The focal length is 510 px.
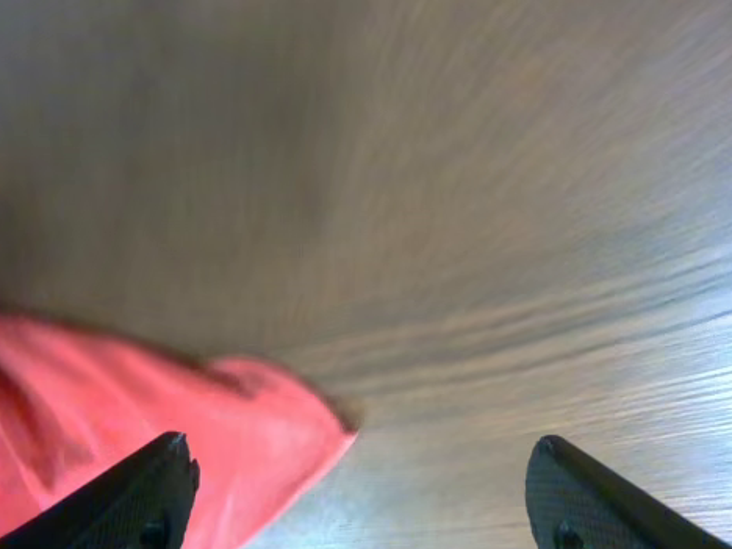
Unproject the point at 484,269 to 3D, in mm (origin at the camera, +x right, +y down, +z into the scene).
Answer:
(45, -2, 196)

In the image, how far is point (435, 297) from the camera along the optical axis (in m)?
0.21

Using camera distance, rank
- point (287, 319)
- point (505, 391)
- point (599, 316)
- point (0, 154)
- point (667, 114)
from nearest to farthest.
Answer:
point (667, 114) → point (599, 316) → point (505, 391) → point (287, 319) → point (0, 154)

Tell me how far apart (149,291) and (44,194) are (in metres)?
0.08

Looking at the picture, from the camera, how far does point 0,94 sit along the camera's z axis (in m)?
0.25

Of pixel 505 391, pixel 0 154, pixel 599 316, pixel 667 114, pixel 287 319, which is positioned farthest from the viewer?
pixel 0 154

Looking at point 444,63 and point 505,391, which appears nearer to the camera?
point 444,63

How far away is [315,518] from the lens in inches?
10.24

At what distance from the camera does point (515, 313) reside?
0.20 m

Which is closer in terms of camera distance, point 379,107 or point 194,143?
point 379,107

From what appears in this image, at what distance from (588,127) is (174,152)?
0.562ft

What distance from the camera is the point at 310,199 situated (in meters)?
0.21

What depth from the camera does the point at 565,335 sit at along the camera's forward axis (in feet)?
0.63

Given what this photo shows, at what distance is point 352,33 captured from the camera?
18.8 cm

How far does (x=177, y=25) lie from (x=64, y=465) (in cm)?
26.2

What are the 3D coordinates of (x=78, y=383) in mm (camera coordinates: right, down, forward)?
(-160, 61, 280)

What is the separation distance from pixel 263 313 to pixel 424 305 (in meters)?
0.08

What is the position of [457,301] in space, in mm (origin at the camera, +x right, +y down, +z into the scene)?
(36, 11, 203)

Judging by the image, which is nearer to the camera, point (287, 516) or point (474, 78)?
point (474, 78)

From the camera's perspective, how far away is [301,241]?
8.61 inches

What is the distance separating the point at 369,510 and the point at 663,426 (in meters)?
0.14

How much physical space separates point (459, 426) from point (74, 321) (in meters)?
0.21

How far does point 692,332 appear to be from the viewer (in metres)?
0.18
